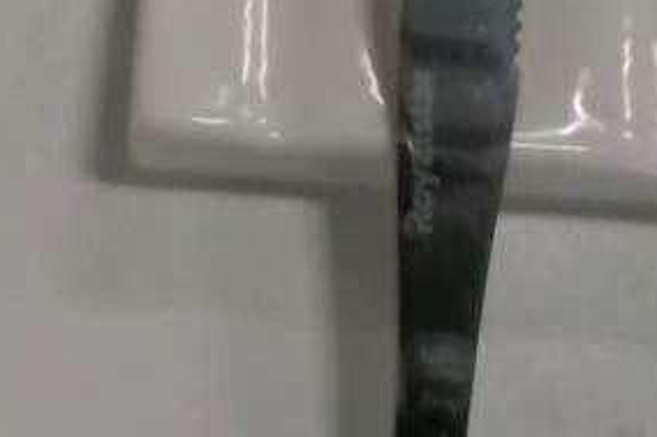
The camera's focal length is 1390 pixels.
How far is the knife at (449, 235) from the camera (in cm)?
19.6
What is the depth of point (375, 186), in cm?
21.3
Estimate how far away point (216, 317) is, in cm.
21.7
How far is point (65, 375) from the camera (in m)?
0.215
